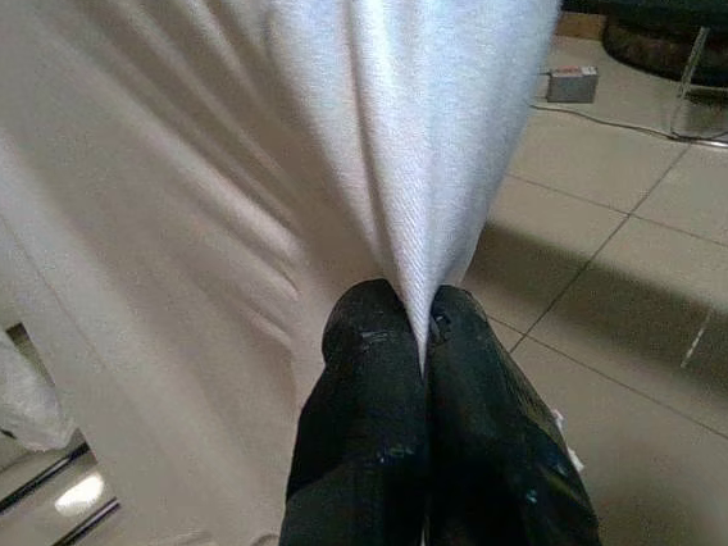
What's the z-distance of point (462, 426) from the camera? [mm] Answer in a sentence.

In this image, the depth of point (462, 426) is roughly 61 millimetres.

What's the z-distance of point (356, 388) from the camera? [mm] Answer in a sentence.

In this image, the depth of point (356, 388) is roughly 62 millimetres.

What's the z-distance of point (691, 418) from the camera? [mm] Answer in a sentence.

In this image, the depth of point (691, 418) is roughly 856 millimetres.

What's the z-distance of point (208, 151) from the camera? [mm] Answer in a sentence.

In this image, the depth of point (208, 151) is roughly 124 millimetres.

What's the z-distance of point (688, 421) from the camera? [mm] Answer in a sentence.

In this image, the depth of point (688, 421) is roughly 854 millimetres.

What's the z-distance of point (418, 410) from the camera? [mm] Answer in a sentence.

In this image, the depth of point (418, 410) is roughly 62 millimetres.

